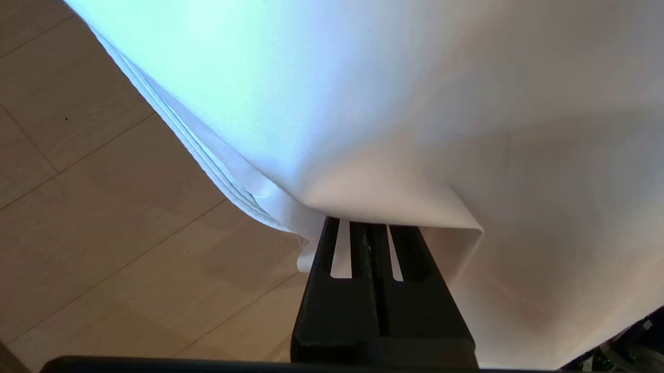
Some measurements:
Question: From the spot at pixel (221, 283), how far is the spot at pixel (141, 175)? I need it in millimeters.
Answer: 263

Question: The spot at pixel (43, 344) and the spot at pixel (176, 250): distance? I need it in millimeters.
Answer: 286

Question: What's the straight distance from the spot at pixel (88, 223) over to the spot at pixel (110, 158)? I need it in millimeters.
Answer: 128

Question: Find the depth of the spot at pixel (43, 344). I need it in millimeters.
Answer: 616

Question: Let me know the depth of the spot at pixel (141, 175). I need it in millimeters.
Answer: 637

